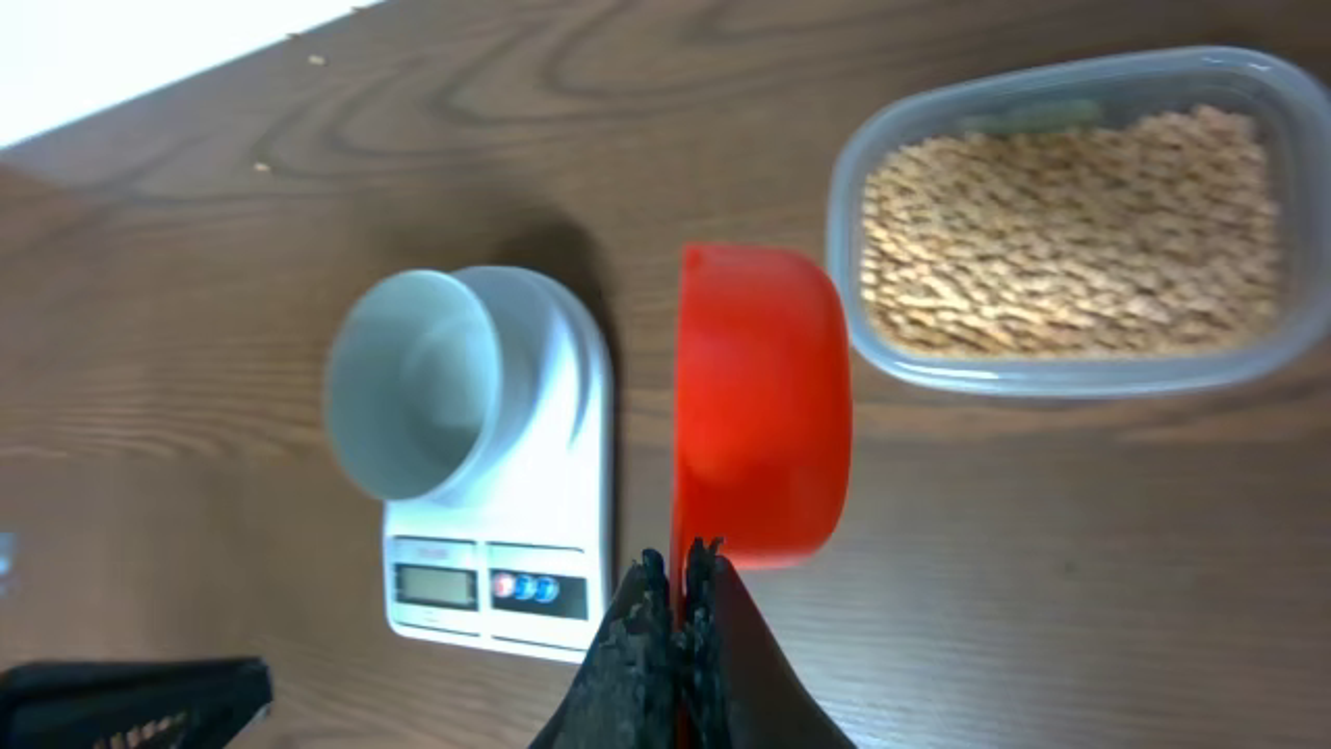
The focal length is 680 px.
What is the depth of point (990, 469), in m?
0.30
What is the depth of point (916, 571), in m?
0.31
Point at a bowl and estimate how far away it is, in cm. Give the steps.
Position in the image: (1103, 92)
Endpoints: (1079, 63), (1079, 396)
Size in the image = 396 - 63 = 333 px
Physical size ≈ 12.1 cm
Depth = focal length · physical size / size in the image = 680 · 12.1 / 333 = 24.7 cm
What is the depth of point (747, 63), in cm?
38.2
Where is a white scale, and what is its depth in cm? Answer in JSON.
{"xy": [496, 548], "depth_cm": 38.4}
